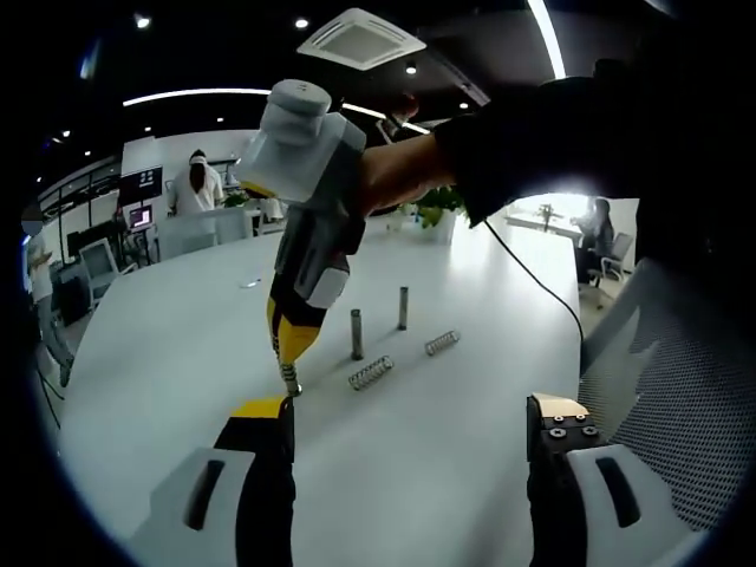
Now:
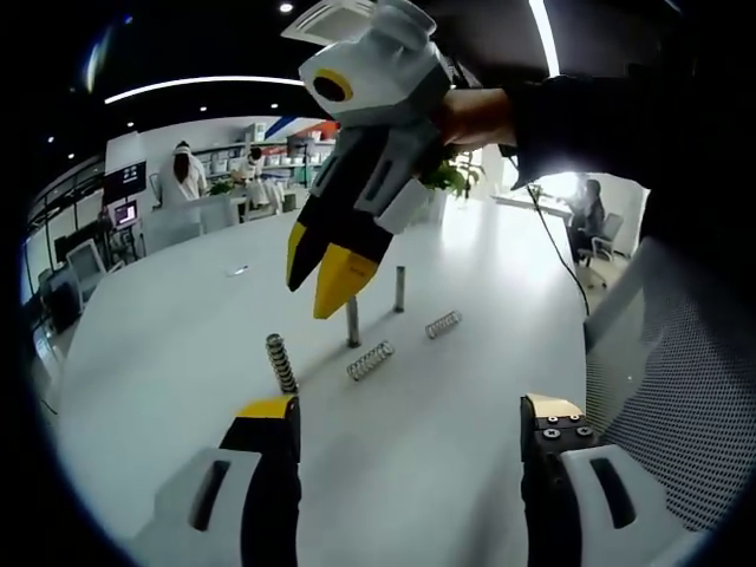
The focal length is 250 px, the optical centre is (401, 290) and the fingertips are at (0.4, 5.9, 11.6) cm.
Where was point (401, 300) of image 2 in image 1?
[404, 319]
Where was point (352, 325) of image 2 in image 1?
[356, 340]
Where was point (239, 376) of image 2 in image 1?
[245, 382]
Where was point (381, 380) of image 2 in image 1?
[382, 392]
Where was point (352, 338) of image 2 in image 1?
[356, 352]
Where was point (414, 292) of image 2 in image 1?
[416, 312]
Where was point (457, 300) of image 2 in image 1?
[457, 320]
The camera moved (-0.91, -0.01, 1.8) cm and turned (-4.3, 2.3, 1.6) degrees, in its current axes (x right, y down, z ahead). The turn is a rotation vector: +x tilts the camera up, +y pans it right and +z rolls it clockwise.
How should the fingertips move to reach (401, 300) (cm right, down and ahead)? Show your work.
Same point in image 1: (404, 319)
Lens distortion: small
Corrected for the turn = (404, 319) rotated by (4.3, -2.3, -1.6) degrees = (395, 300)
Shift in x = 395 - 401 = -6 px, too small to triangulate
Depth ≈ 31.1 cm
Right of the camera = (x - centre x) * depth / focal length = (401 - 401) * 31.1 / 250 = 0.0 cm
Down from the camera = (y - centre y) * depth / focal length = (300 - 290) * 31.1 / 250 = 1.2 cm
Offset = (right, down, depth) - fingertips = (0.0, 1.2, 31.1) - (0.4, 5.9, 11.6) = (-0.4, -4.7, 19.5) cm
Between the fingers? no
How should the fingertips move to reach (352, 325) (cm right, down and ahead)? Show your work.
Same point in image 1: (356, 340)
Lens distortion: small
Corrected for the turn = (356, 340) rotated by (4.3, -2.3, -1.6) degrees = (347, 322)
Shift in x = 347 - 352 = -5 px, too small to triangulate
Depth ≈ 24.0 cm
Right of the camera ≈ -4.8 cm
Down from the camera ≈ 3.5 cm
Offset = (right, down, depth) - fingertips = (-4.8, 3.5, 24.0) - (0.4, 5.9, 11.6) = (-5.2, -2.4, 12.4) cm
Between the fingers? no
